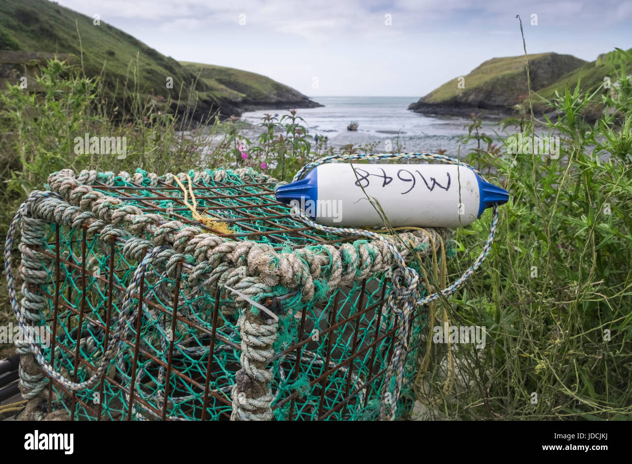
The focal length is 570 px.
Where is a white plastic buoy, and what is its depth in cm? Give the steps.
Location: (391, 195)
Endpoints: (275, 193), (507, 195)
Size in pixels = sqrt((507 - 275)^2 + (195 - 193)^2) = 232 px
Real size ≈ 36.5 cm
Depth = focal length * real size / size in pixels = 570 * 36.5 / 232 = 89.7 cm
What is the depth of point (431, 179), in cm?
90.4
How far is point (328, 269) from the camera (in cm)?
72.5
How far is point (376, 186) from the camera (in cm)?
88.5
